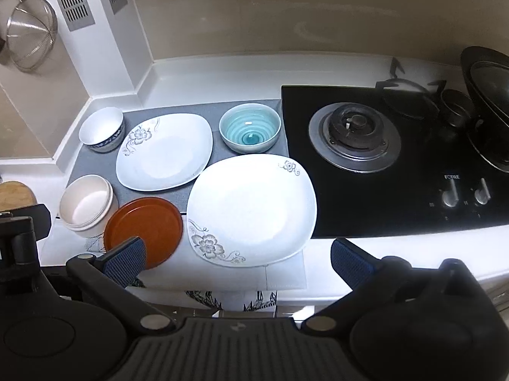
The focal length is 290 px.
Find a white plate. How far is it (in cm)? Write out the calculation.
Pixel: (251, 206)
Edge pixels: (187, 210), (316, 210)
Span in pixels = 316 - 187 = 129 px
Actual span ≈ 21.3 cm
Distance from the camera = focal length · actual span / span in pixels = 290 · 21.3 / 129 = 47.9 cm
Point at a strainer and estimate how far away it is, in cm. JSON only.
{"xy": [31, 31], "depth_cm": 39.6}
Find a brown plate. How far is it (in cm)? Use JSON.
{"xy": [150, 218], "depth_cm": 48.6}
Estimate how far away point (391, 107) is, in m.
0.599
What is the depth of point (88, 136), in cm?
59.6
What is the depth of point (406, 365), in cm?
3.7
